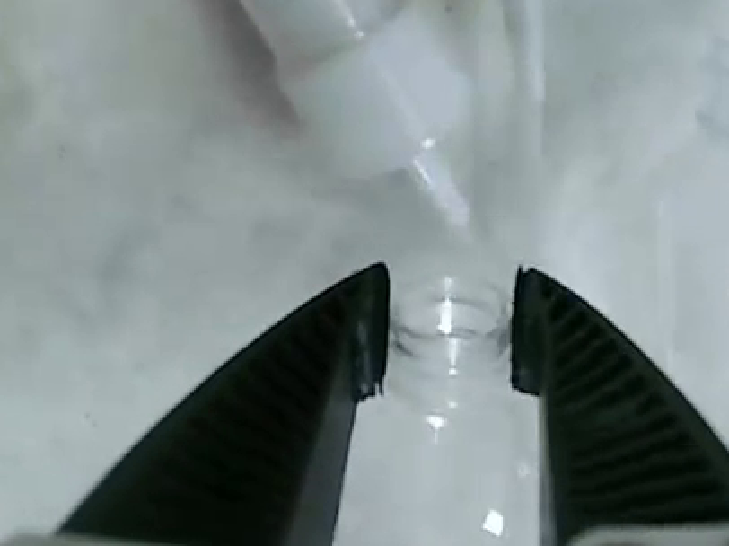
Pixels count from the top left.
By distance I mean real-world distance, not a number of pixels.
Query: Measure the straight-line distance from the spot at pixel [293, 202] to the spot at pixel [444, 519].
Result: The estimated distance from the spot at pixel [444, 519] to the spot at pixel [293, 202] is 7.8 centimeters.
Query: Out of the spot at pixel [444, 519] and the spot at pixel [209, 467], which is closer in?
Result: Of the two, the spot at pixel [444, 519] and the spot at pixel [209, 467], the one nearest the camera is the spot at pixel [209, 467].
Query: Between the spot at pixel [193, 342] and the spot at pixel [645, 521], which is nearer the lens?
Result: Between the spot at pixel [193, 342] and the spot at pixel [645, 521], the nearer to the camera turns out to be the spot at pixel [645, 521].
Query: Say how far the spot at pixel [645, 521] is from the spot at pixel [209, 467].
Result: The spot at pixel [645, 521] and the spot at pixel [209, 467] are 4.9 centimeters apart.
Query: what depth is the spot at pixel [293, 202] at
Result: The photo places the spot at pixel [293, 202] at a depth of 14.2 centimeters.
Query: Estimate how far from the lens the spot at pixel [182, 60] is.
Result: Judging by eye, the spot at pixel [182, 60] is 13.2 centimeters from the camera.
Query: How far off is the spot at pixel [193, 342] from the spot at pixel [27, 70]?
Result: A string stretched from the spot at pixel [27, 70] to the spot at pixel [193, 342] would measure 5.4 centimeters.
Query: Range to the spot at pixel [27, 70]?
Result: In this image, the depth of the spot at pixel [27, 70] is roughly 13.5 centimeters.
